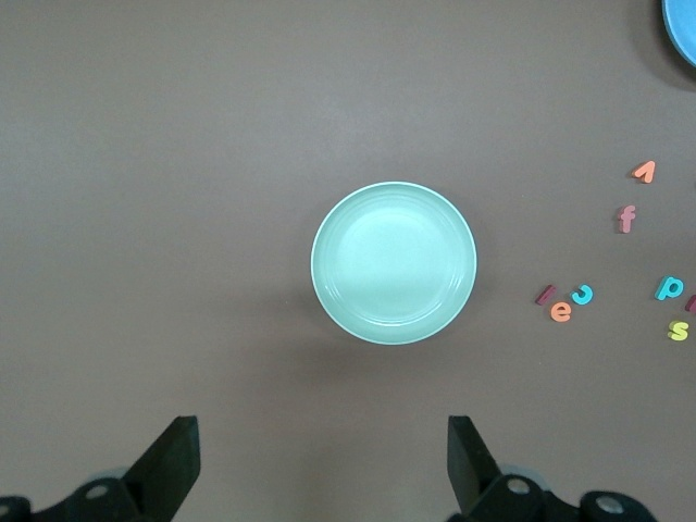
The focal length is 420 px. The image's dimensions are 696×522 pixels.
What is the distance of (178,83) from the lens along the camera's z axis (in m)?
0.50

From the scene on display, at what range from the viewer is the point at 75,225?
0.53m

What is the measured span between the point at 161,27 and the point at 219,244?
0.26 meters

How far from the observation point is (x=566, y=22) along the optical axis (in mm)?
478

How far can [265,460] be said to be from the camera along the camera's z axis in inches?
22.58

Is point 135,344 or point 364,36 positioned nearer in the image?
point 364,36

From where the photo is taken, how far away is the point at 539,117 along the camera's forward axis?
1.624 ft

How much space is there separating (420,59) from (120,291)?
47.0 cm

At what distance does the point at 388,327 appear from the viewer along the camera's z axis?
1.725 feet

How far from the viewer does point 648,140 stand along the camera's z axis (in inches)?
19.55

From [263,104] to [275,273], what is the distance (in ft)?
0.67

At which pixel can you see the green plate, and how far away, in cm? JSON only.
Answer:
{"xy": [393, 263], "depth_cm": 52.0}

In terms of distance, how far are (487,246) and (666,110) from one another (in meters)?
0.26

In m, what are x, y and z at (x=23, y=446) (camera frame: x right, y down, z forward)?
(-0.453, 0.250, 0.578)

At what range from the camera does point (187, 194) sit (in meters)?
0.52

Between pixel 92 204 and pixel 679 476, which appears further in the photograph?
pixel 679 476

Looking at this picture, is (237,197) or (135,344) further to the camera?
(135,344)

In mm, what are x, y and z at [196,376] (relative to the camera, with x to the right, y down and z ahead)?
(-206, 147, 556)
